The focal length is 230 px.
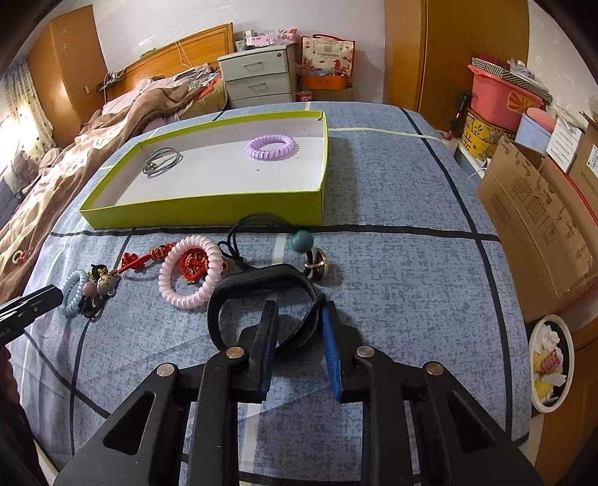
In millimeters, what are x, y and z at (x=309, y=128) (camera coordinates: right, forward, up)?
(14, 239, 141)

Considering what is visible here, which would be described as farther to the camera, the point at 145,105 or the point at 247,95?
the point at 247,95

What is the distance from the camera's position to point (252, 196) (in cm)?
14.4

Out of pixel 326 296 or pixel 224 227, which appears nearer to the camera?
pixel 326 296

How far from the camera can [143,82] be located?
116.4 centimetres

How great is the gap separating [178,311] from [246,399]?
0.309 feet

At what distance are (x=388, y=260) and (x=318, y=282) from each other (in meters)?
0.048

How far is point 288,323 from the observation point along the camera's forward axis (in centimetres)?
12.5

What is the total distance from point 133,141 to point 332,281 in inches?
19.39

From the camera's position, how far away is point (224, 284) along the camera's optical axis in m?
0.126

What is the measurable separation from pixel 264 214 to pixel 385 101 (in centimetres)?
167.8

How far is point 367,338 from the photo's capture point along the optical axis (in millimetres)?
114

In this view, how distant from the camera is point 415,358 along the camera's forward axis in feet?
0.336

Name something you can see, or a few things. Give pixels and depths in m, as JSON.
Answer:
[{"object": "green tray", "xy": [209, 215], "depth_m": 0.162}]

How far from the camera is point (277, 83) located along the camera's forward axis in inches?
40.45

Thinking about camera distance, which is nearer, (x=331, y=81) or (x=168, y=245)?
(x=168, y=245)

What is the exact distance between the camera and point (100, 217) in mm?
175

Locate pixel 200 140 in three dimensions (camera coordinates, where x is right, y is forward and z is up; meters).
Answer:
(-0.127, 0.258, 0.146)
